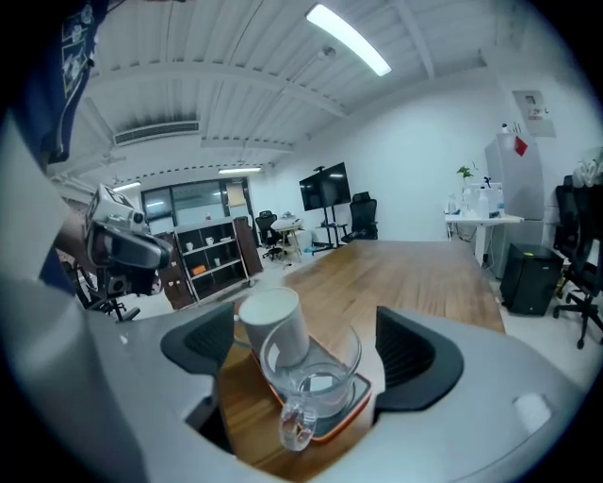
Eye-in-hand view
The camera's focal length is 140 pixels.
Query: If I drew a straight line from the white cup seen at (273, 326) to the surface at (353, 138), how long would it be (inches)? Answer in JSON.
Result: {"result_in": 122.9}
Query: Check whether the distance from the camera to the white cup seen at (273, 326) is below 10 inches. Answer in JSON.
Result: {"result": true}
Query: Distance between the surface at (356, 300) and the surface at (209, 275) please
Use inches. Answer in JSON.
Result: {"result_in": 84.8}
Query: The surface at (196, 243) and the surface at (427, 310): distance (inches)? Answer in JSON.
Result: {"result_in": 85.8}
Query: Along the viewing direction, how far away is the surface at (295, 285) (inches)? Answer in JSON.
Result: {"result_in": 17.6}
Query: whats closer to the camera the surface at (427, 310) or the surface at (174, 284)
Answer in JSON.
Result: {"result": "surface at (427, 310)"}
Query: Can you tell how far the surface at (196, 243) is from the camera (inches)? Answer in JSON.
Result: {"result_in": 64.0}
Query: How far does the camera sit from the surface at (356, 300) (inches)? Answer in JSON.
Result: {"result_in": 12.2}
